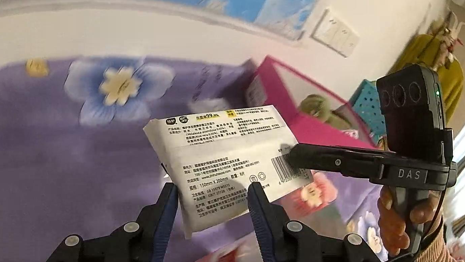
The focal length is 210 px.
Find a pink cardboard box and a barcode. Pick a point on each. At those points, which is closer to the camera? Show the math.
Pink cardboard box: at (277, 85), depth ~ 32.2 cm
Barcode: at (286, 173), depth ~ 14.7 cm
Comparison: 14.7 < 32.2
Closer: barcode
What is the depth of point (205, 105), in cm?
35.0
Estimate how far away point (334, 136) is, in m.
0.30
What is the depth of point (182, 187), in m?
0.12
